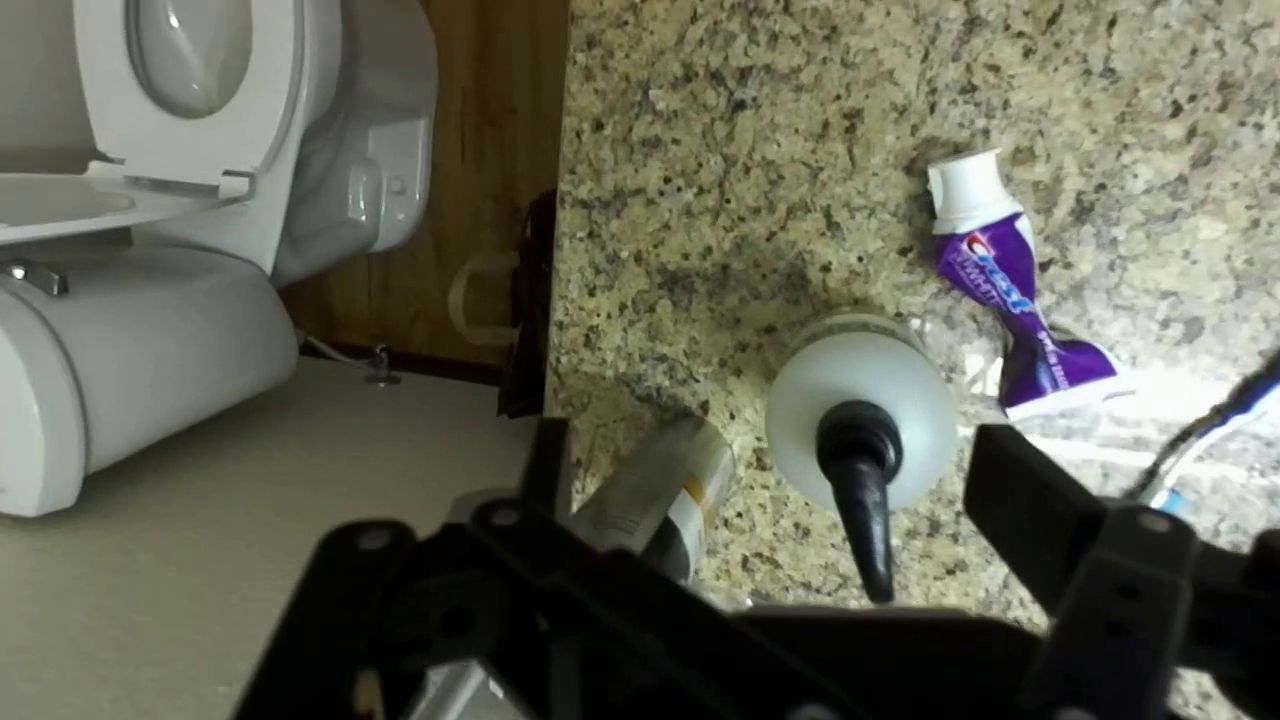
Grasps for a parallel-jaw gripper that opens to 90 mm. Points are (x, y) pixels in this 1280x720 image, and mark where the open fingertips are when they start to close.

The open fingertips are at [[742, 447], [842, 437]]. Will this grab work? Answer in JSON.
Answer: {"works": false, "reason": "finger_hits_object"}

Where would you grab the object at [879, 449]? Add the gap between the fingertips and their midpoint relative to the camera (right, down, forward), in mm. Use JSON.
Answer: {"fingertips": [[754, 476], [965, 470]], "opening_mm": 63, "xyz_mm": [67, 34, 227]}

